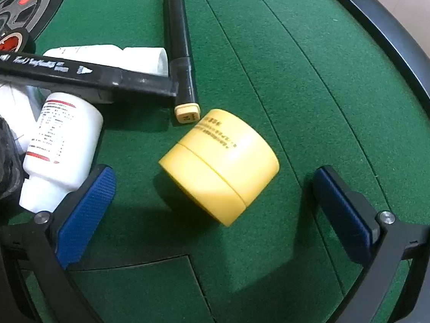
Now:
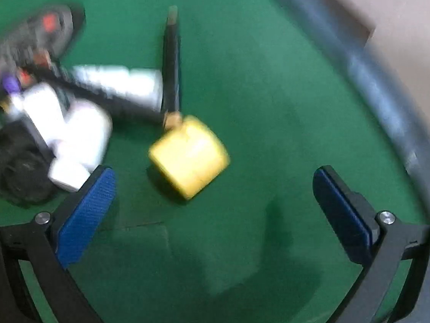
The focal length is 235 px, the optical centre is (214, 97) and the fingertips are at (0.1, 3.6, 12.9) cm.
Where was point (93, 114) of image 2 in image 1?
[75, 113]
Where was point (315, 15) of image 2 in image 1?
out of view
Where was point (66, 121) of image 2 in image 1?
[39, 125]
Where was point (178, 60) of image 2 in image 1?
[186, 30]
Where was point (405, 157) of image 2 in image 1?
out of view
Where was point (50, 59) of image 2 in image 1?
[24, 43]
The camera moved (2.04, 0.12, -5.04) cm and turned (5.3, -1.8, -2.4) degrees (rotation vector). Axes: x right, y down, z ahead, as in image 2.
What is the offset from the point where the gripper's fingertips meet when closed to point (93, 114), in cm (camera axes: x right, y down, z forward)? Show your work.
In image 1: (75, 113)
Lens distortion: too large to triangulate
Depth by eye ≈ 15.2 cm
Right of the camera ≈ -8.6 cm
Down from the camera ≈ 1.2 cm
From the fingertips = (right, down, depth) − fingertips = (-8.6, 1.2, 15.2) − (0.1, 3.6, 12.9) = (-8.7, -2.4, 2.3) cm
If I closed now, would that point be between the fingertips? no
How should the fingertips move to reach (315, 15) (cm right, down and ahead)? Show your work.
In image 1: out of view, so can't triangulate
Depth by eye ≈ 27.1 cm
Right of the camera ≈ 13.1 cm
Down from the camera ≈ -10.6 cm
From the fingertips = (right, down, depth) − fingertips = (13.1, -10.6, 27.1) − (0.1, 3.6, 12.9) = (13.0, -14.2, 14.2) cm
If I closed now, would that point be between the fingertips? no
